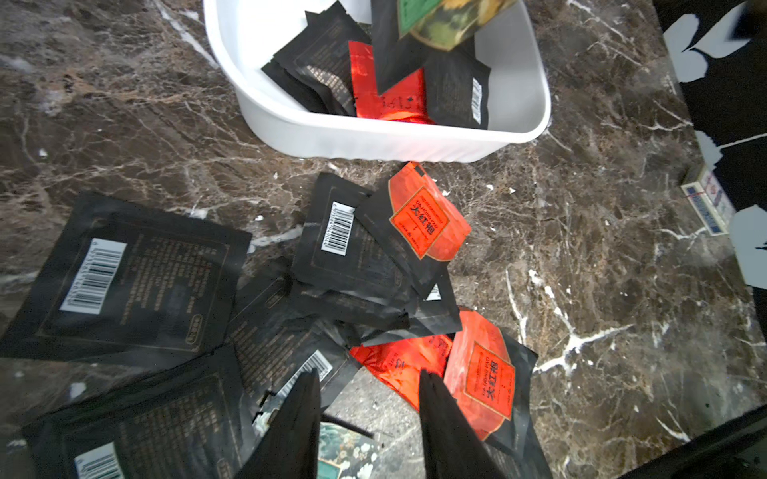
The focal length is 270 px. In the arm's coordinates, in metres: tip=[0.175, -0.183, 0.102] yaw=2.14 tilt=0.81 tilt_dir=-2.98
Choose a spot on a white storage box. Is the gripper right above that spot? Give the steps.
White storage box: pixel (251, 27)
Going straight down, the gripper lands at: (324, 350)
Error right in the picture ≈ -0.066 m
Error up in the picture ≈ 0.213 m
Picture right, in the arm's axes = (cos(yaw), sin(yaw)) = (cos(2.14), sin(2.14)) = (-0.539, 0.842)
Picture up, in the arm's axes = (-sin(yaw), cos(yaw)) = (-0.842, -0.539)
Move = error right * picture right + error up * picture up = -0.066 * (-0.539, 0.842) + 0.213 * (-0.842, -0.539) = (-0.144, -0.170) m
Target = tip + move = (0.175, -0.183) + (-0.144, -0.170) = (0.031, -0.353) m
Distance to move = sqrt((-0.144)^2 + (-0.170)^2) = 0.223 m
Lined up (within 0.02 m)? 0.223 >= 0.02, so no
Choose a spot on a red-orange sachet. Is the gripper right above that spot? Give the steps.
Red-orange sachet: pixel (395, 361)
Going straight down, the gripper lands at: (324, 350)
Error right in the picture ≈ 0.044 m
Error up in the picture ≈ -0.007 m
Picture right, in the arm's axes = (cos(yaw), sin(yaw)) = (cos(2.14), sin(2.14)) = (-0.539, 0.842)
Picture up, in the arm's axes = (-sin(yaw), cos(yaw)) = (-0.842, -0.539)
Move = error right * picture right + error up * picture up = 0.044 * (-0.539, 0.842) + (-0.007) * (-0.842, -0.539) = (-0.018, 0.041) m
Target = tip + move = (0.175, -0.183) + (-0.018, 0.041) = (0.157, -0.142) m
Distance to move = sqrt((-0.018)^2 + 0.041^2) = 0.045 m
Lined up (within 0.02 m)? 0.045 >= 0.02, so no
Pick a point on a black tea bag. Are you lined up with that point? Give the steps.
Black tea bag: pixel (132, 296)
Going straight down, the gripper lands at: (324, 350)
Error right in the picture ≈ -0.105 m
Error up in the picture ≈ 0.030 m
Picture right, in the arm's axes = (cos(yaw), sin(yaw)) = (cos(2.14), sin(2.14)) = (-0.539, 0.842)
Picture up, in the arm's axes = (-sin(yaw), cos(yaw)) = (-0.842, -0.539)
Move = error right * picture right + error up * picture up = -0.105 * (-0.539, 0.842) + 0.030 * (-0.842, -0.539) = (0.031, -0.105) m
Target = tip + move = (0.175, -0.183) + (0.031, -0.105) = (0.206, -0.288) m
Distance to move = sqrt(0.031^2 + (-0.105)^2) = 0.109 m
Lined up (within 0.02 m)? 0.109 >= 0.02, so no
